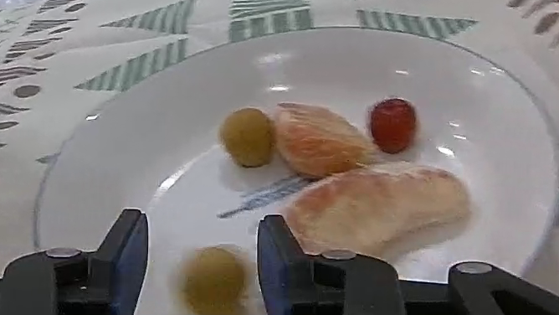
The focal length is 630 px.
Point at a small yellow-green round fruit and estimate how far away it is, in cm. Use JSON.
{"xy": [244, 133], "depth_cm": 28.2}
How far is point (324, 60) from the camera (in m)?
0.309
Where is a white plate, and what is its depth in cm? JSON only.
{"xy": [151, 152], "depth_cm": 29.4}
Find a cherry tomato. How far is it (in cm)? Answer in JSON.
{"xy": [392, 122], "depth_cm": 26.5}
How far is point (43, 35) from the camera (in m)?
0.485
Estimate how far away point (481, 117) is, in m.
0.247
